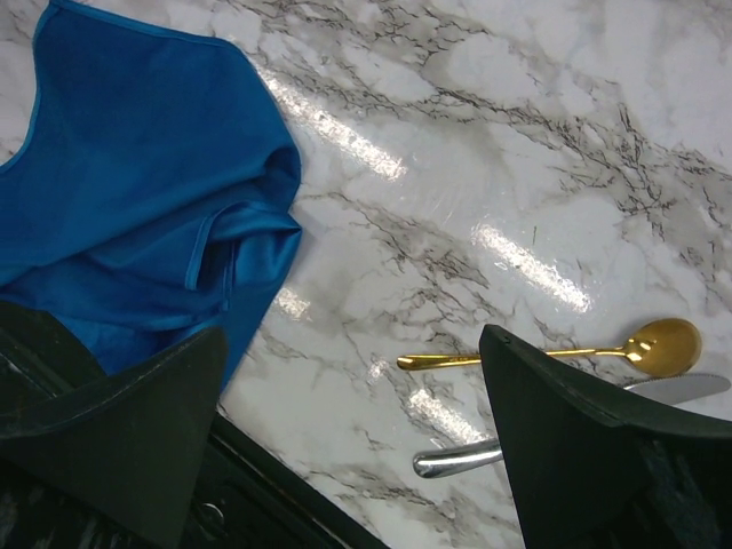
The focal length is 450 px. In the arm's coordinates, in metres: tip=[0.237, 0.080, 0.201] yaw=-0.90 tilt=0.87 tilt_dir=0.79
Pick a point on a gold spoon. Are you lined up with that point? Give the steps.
Gold spoon: at (665, 348)
Where the gripper would land, going straight down: (396, 300)
Offset right in the image ≈ 0.184 m
Offset up in the image ≈ -0.034 m
Image right, in the arm's axes = (cos(yaw), sin(yaw)) = (cos(-0.90), sin(-0.90)) = (0.622, -0.783)
Image up, in the arm's axes = (-sin(yaw), cos(yaw)) = (0.783, 0.622)
Move = offset right × image right + offset up × image up = 0.184 × (0.622, -0.783) + (-0.034) × (0.783, 0.622) = (0.088, -0.165) m
New position = tip + move = (0.237, 0.080) + (0.088, -0.165) = (0.325, -0.085) m
Length of the move = √(0.088² + (-0.165)²) = 0.187 m
Lined up (within 0.02 m)? 0.187 ≥ 0.02, so no
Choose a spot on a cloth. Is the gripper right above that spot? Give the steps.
Cloth: at (149, 231)
Where the gripper would land, going straight down: (396, 300)
Offset right in the image ≈ -0.175 m
Offset up in the image ≈ 0.052 m
Image right, in the arm's axes = (cos(yaw), sin(yaw)) = (cos(-0.90), sin(-0.90)) = (0.622, -0.783)
Image up, in the arm's axes = (-sin(yaw), cos(yaw)) = (0.783, 0.622)
Move = offset right × image right + offset up × image up = -0.175 × (0.622, -0.783) + 0.052 × (0.783, 0.622) = (-0.068, 0.169) m
New position = tip + move = (0.237, 0.080) + (-0.068, 0.169) = (0.169, 0.249) m
Length of the move = √((-0.068)² + 0.169²) = 0.182 m
Lined up (within 0.02 m)? 0.182 ≥ 0.02, so no
